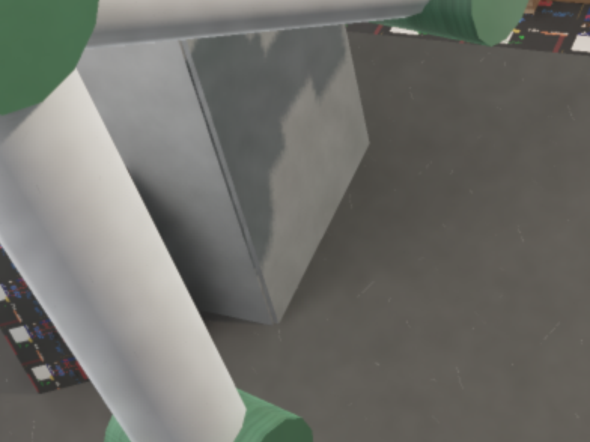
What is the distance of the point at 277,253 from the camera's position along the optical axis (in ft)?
3.381

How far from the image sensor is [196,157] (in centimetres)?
91.5

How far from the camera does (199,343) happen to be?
2.125 ft

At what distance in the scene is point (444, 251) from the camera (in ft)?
3.544

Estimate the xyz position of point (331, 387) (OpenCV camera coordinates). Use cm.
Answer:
(3.2, 14.5, 99.6)

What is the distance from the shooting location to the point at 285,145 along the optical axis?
101.0cm

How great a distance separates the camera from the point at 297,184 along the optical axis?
1.048 meters

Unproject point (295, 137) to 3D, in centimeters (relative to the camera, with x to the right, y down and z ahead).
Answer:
(0.1, -7.6, 102.9)

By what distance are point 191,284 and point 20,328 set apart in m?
0.168

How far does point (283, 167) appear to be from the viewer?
101.5 centimetres

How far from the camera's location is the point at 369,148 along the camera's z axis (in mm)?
1201

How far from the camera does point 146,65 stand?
2.804 ft

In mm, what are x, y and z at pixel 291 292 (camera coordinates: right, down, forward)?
(-4, 68, 1073)
